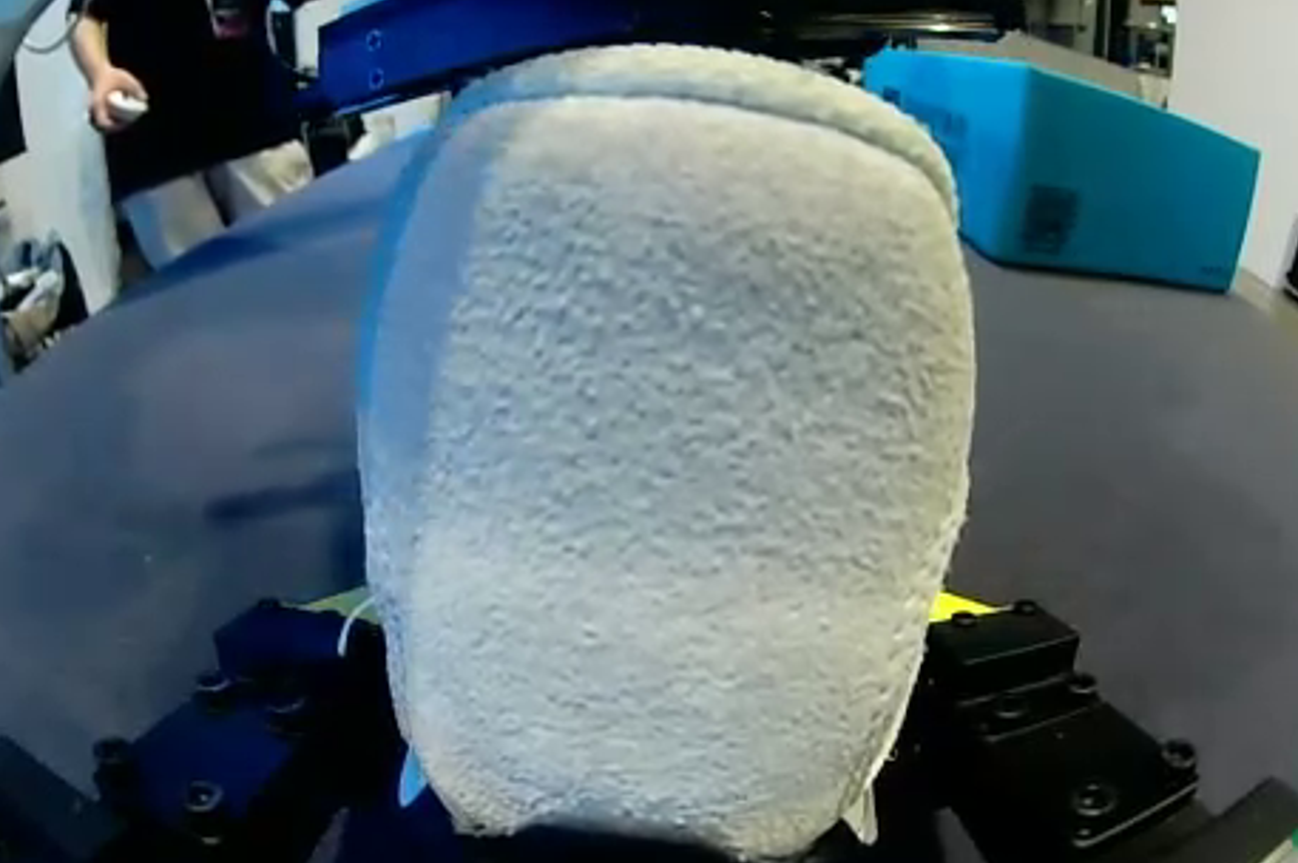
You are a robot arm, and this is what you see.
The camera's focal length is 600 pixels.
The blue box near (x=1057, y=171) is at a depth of 327 millimetres.
